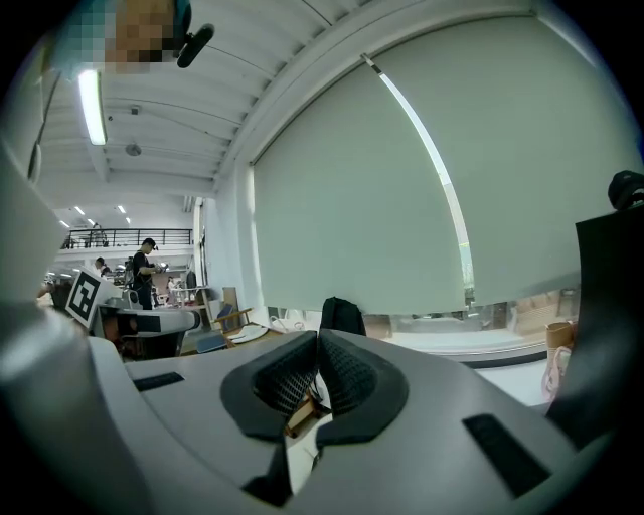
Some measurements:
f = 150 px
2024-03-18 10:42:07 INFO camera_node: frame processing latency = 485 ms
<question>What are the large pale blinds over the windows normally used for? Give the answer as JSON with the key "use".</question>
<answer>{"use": "blocking sunlight"}</answer>
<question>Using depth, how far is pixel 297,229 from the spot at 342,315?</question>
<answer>28.4 inches</answer>
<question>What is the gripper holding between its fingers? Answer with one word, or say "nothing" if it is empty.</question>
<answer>Nothing</answer>
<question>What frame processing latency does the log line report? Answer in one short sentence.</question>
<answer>The frame processing latency is 485 ms.</answer>
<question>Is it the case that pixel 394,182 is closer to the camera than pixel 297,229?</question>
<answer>Yes</answer>
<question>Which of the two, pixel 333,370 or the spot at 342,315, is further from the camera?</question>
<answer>The spot at 342,315</answer>
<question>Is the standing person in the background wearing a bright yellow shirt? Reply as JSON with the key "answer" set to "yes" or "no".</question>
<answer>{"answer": "no"}</answer>
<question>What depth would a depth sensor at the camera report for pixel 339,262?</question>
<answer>37.5 inches</answer>
